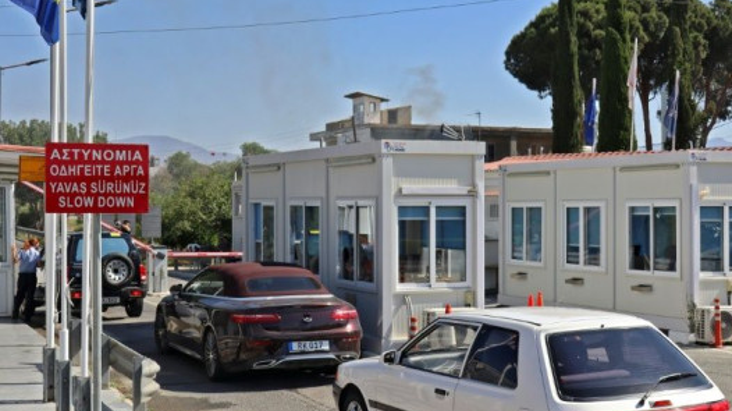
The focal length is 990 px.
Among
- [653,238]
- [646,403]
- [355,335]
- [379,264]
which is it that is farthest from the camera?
[653,238]

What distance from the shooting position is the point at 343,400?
9.18 m

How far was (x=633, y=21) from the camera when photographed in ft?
148

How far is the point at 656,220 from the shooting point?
17321mm

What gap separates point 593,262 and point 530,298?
3.23 m

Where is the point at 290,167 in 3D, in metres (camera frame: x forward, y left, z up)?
(17.88, 1.37, 0.68)

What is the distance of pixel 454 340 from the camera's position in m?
7.97

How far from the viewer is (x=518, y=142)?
54428mm

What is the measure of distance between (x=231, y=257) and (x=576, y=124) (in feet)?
56.6

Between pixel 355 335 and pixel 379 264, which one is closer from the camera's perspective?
pixel 355 335

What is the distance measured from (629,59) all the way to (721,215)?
24127 millimetres

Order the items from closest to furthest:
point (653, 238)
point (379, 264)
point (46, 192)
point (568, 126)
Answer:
1. point (46, 192)
2. point (379, 264)
3. point (653, 238)
4. point (568, 126)

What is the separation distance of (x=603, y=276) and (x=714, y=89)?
3551 centimetres

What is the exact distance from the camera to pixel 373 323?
14710mm

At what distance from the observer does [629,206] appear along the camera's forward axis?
1784cm

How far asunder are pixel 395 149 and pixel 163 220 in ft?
112

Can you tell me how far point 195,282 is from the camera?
14151 millimetres

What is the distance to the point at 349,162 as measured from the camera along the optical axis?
15431mm

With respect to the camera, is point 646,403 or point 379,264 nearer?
point 646,403

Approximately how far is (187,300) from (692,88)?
1489 inches

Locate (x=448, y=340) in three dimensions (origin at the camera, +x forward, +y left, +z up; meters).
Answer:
(8.10, -0.68, -1.11)

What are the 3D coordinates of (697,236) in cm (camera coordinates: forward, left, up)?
(1662, -560, -52)

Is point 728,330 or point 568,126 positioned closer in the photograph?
point 728,330
